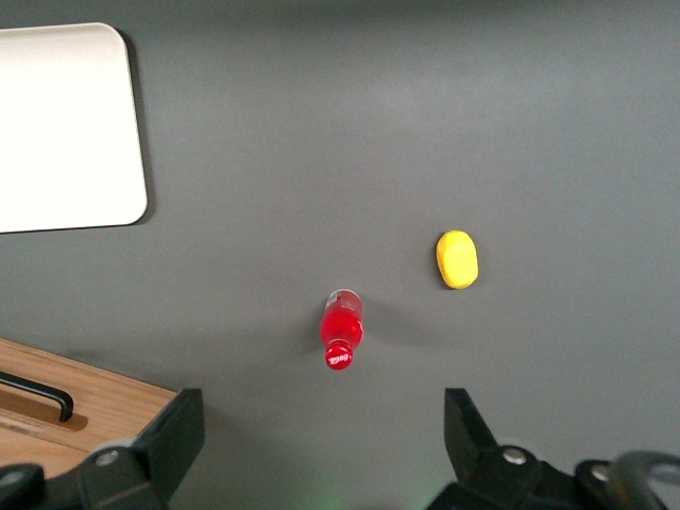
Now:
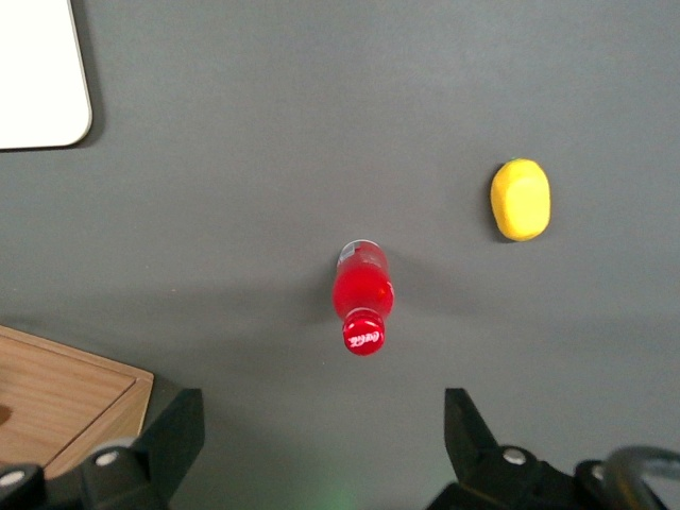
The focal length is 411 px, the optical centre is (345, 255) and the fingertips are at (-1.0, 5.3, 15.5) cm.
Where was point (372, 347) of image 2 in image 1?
[344, 365]
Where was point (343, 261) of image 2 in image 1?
[329, 305]
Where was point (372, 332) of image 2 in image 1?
[344, 354]
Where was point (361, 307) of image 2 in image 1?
[338, 338]
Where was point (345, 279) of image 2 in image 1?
[329, 318]
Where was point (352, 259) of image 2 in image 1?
[335, 304]
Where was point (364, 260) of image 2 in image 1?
[344, 304]
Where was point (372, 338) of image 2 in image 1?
[343, 358]
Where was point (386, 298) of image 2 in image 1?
[357, 331]
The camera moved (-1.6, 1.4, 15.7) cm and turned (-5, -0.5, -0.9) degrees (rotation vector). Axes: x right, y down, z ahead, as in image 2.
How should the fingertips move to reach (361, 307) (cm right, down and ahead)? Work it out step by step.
Match in image 1: (338, 338)
Lens distortion: small
Corrected for the turn = (338, 338) rotated by (5, 0.5, 0.9) degrees = (341, 301)
Parallax in x = 341 - 361 = -20 px
Pixels from centre = 341 - 345 = -4 px
Depth = (focal length · move right - pixels from centre · move ahead) / parallax = (411 · (-1.6) - (-4) · 15.7) / (-20) = (-657.6 - (-62.8)) / (-20) = -594.8 / (-20) = 29.7 cm
Right of the camera = (x - centre x) · depth / focal length = (361 - 345) · 29.7 / 411 = 1.2 cm
Down from the camera = (y - centre y) · depth / focal length = (307 - 255) · 29.7 / 411 = 3.8 cm
Offset = (right, down, depth) - fingertips = (1.2, 3.8, 29.7) - (-1.0, 5.3, 15.5) = (2.2, -1.5, 14.2) cm
Would closing now pinch that exact spot? no
